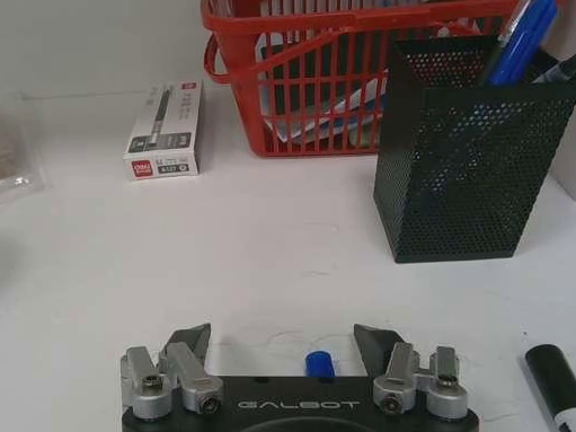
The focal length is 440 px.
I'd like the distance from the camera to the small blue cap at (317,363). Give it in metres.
about 0.203 m
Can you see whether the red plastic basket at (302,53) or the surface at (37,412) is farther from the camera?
the red plastic basket at (302,53)
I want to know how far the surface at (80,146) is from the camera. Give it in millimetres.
about 407 mm
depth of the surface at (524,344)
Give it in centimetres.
about 22.4 cm
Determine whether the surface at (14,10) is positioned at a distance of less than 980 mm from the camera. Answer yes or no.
yes
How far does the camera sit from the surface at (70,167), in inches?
about 14.9 in
